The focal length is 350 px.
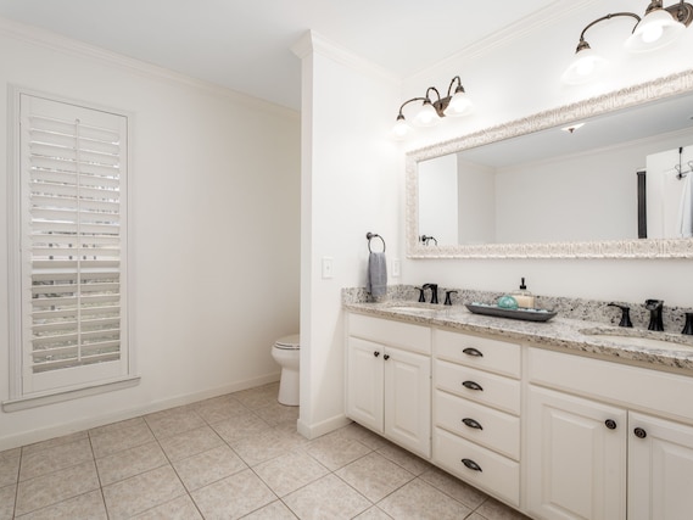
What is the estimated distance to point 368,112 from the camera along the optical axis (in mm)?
2560

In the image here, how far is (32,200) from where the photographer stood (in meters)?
2.15

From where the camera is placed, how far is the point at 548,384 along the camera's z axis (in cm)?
141

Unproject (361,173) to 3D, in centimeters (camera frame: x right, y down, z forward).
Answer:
(11, -62, 251)

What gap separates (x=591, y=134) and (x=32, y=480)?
3428 mm

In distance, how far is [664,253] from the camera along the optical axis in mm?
1577

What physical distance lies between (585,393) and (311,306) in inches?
58.6

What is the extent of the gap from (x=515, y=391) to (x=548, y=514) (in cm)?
47

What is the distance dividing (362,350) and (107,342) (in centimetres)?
176

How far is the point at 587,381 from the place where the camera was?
1.30m

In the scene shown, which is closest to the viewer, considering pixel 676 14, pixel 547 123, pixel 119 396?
pixel 676 14

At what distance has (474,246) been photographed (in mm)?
2294

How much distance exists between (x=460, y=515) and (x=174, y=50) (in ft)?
10.6

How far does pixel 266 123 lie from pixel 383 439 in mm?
2798

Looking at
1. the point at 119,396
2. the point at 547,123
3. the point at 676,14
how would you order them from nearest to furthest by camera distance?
the point at 676,14
the point at 547,123
the point at 119,396

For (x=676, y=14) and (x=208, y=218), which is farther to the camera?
(x=208, y=218)

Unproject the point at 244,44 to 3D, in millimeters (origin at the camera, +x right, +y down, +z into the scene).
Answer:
(-686, -1445, 2326)

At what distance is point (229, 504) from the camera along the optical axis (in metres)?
1.63

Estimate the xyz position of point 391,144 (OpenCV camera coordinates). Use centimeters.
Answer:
(35, -90, 271)

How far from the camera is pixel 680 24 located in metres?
1.44

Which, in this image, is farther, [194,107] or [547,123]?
[194,107]

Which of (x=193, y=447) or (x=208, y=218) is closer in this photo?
(x=193, y=447)

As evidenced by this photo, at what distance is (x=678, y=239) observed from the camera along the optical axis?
155cm
